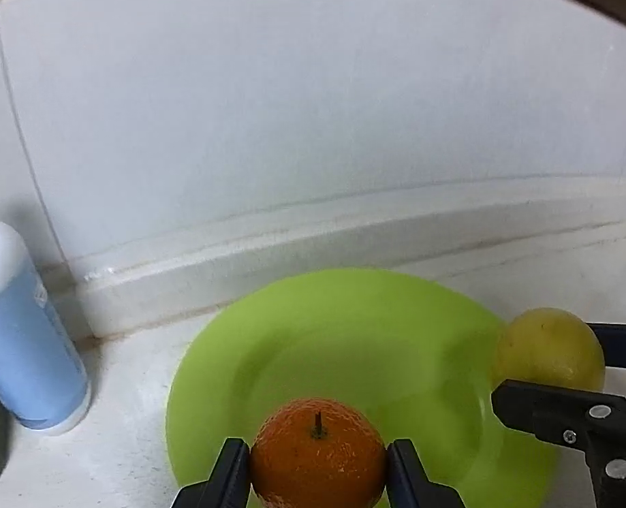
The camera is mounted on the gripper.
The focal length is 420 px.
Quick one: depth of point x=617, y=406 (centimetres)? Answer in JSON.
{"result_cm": 9.2}

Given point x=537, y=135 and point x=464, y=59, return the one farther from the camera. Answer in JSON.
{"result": "point x=537, y=135"}

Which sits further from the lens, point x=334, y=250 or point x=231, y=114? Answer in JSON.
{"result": "point x=334, y=250"}

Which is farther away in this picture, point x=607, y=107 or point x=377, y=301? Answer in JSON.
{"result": "point x=607, y=107"}

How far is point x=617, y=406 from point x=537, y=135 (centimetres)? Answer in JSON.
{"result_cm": 32.0}

